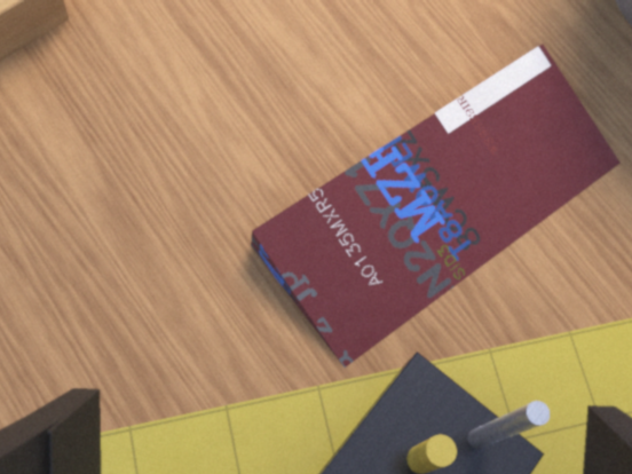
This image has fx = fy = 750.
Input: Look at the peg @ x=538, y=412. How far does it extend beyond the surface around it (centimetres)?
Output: ~4.8 cm
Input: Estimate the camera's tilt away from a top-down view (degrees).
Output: ~23°
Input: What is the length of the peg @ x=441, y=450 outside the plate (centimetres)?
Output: ~2.3 cm
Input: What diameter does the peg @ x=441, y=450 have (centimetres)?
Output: ~0.8 cm
